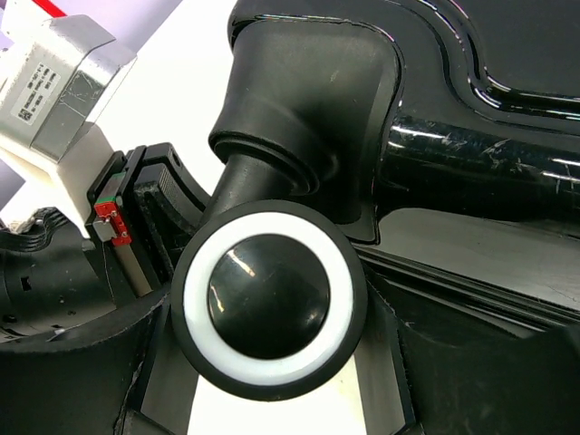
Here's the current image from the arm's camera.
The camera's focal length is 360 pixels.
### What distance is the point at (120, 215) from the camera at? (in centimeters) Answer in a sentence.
The point at (120, 215) is at a depth of 16.3 centimeters.

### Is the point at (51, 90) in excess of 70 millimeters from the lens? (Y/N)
Y

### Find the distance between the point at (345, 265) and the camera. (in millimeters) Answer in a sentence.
The distance from the camera to the point at (345, 265) is 105 millimeters.

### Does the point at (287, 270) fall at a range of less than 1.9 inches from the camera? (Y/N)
N

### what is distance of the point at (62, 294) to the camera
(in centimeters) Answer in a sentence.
The point at (62, 294) lies at roughly 18.1 centimeters from the camera.

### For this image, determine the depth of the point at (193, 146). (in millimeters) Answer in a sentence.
From where the picture was taken, the point at (193, 146) is about 446 millimeters away.

